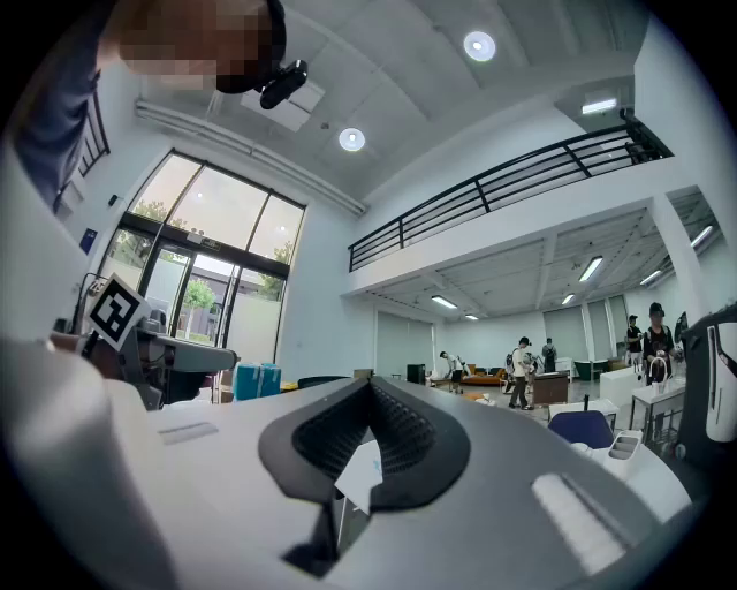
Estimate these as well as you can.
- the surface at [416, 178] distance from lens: 318.0 centimetres
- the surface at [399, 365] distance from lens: 464.8 centimetres
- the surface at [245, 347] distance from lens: 255.8 centimetres
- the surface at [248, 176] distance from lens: 295.6 centimetres
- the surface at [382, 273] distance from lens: 295.6 centimetres
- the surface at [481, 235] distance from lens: 182.8 centimetres
